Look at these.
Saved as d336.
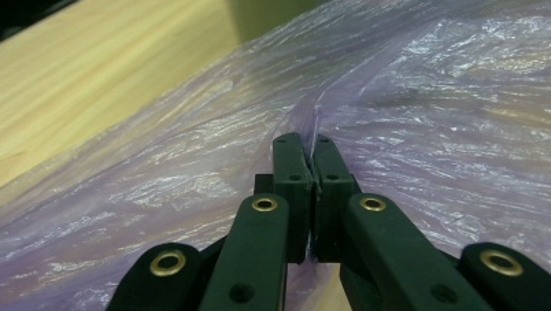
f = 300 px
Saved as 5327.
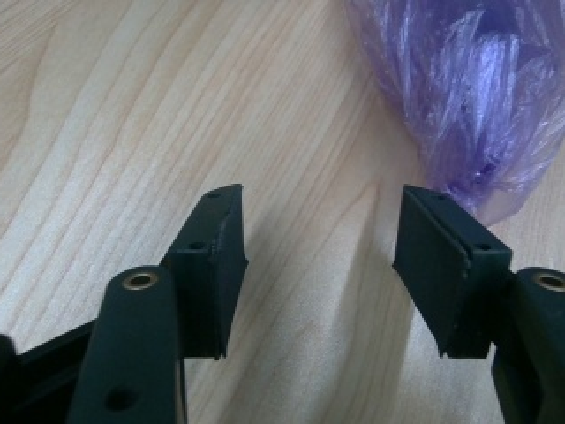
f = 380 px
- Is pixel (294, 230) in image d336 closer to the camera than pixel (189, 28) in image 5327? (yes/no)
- yes
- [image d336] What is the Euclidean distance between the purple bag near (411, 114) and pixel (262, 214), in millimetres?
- roughly 161 millimeters
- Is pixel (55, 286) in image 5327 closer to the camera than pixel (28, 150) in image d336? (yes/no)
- yes
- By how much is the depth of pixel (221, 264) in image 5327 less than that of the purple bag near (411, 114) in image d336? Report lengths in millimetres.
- 121 millimeters
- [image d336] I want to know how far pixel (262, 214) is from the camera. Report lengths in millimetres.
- roughly 73 millimeters
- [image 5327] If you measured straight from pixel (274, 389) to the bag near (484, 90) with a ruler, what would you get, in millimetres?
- roughly 99 millimeters
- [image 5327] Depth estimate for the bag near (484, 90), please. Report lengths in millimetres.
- roughly 107 millimeters
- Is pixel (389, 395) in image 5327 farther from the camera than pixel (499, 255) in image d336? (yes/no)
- yes
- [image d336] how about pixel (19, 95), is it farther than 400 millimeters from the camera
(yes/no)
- no
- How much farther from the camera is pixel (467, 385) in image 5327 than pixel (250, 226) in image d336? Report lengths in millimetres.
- 30 millimeters
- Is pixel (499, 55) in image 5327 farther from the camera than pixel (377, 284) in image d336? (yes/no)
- yes
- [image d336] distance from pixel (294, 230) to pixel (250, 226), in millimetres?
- roughly 22 millimeters
